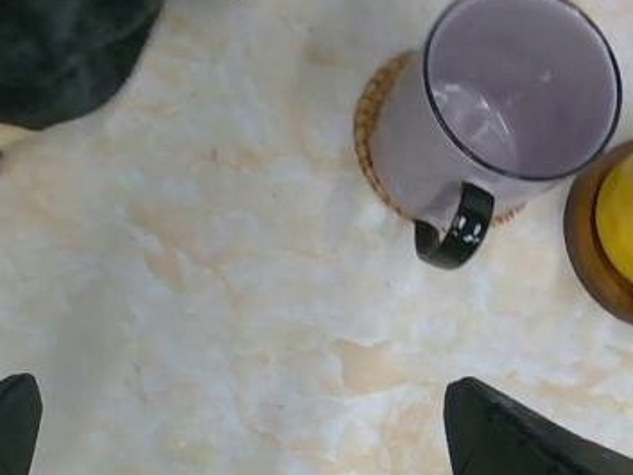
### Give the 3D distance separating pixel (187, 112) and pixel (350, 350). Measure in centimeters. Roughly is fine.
15 centimeters

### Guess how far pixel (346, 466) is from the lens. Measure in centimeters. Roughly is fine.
34 centimeters

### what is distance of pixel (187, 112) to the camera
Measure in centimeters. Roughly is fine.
37 centimeters

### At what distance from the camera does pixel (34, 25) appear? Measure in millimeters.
237 millimeters

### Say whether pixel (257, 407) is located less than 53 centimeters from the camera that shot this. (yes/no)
Yes

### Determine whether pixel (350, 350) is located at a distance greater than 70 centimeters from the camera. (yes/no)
No

